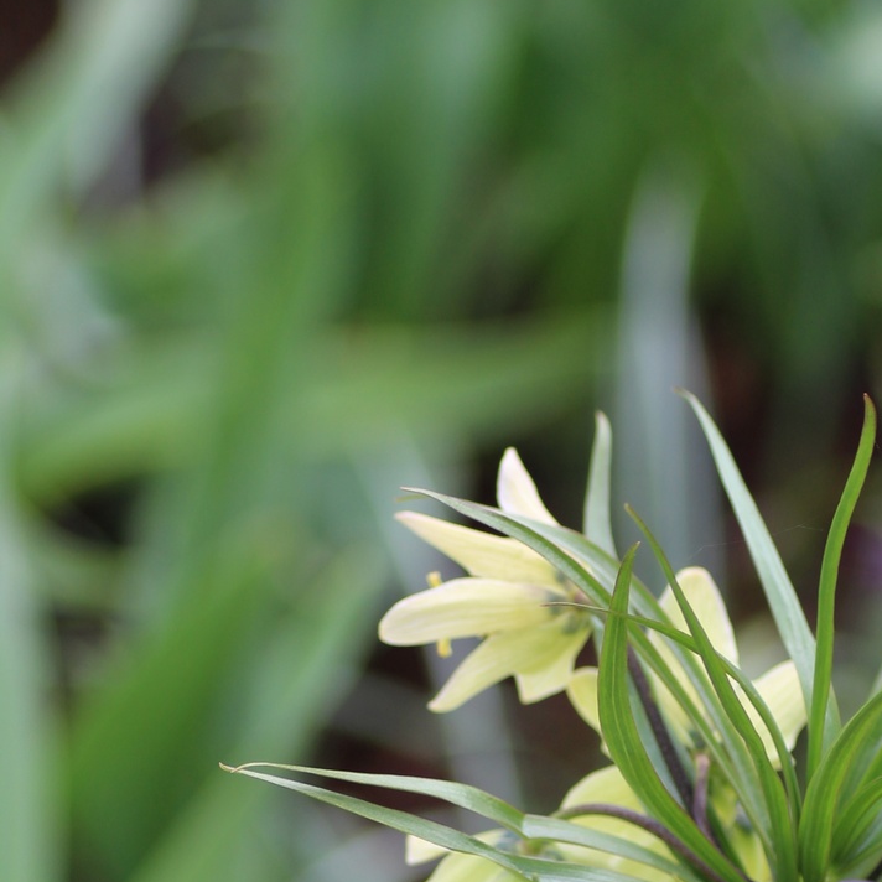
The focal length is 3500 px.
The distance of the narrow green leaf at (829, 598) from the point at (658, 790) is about 3.4 centimetres.
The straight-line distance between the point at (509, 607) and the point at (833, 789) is 5.8 centimetres.
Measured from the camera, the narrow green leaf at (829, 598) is 45.9 centimetres away.
